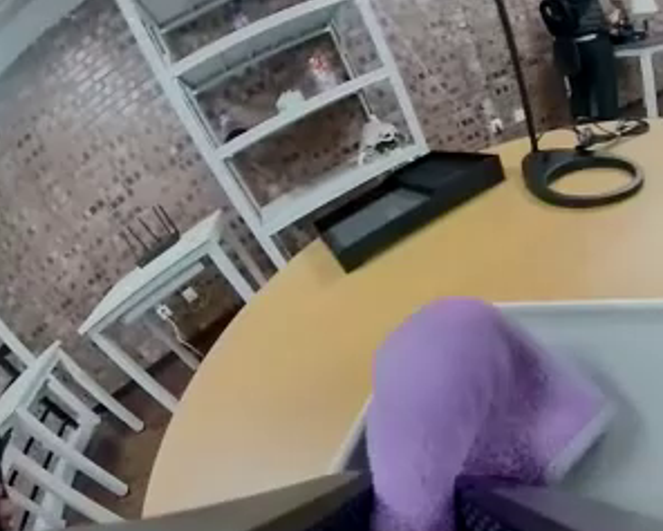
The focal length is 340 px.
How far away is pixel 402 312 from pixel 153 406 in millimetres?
2477

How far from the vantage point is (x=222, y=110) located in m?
2.107

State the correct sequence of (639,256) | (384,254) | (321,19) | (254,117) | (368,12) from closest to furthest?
(639,256), (384,254), (368,12), (321,19), (254,117)

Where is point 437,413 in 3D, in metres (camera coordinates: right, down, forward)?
(0.030, 0.044, 0.090)

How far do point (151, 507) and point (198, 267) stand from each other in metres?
1.425

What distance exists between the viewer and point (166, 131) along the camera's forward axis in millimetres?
2113

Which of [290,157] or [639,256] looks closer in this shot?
[639,256]

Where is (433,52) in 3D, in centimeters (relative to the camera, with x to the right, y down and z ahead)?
(64.4, -151.8, 213.3)

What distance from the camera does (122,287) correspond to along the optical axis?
1829 mm

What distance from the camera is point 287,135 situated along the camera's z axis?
7.296ft

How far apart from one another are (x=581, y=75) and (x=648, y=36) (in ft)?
2.483

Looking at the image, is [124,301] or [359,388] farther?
[124,301]

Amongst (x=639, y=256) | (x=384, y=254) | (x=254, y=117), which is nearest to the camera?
(x=639, y=256)

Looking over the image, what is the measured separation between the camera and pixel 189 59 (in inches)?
55.82

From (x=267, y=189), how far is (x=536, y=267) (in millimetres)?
2177

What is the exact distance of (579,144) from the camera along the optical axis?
430 millimetres

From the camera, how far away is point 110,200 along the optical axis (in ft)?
7.166

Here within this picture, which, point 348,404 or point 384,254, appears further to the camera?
point 384,254

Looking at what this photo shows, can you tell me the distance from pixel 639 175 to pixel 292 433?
49.5 centimetres

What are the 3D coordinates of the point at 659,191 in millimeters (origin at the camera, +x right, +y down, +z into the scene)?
(377, -102, 280)

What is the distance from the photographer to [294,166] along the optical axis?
2293 millimetres

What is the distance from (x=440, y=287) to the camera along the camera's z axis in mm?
350

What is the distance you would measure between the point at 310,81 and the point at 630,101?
2.943m
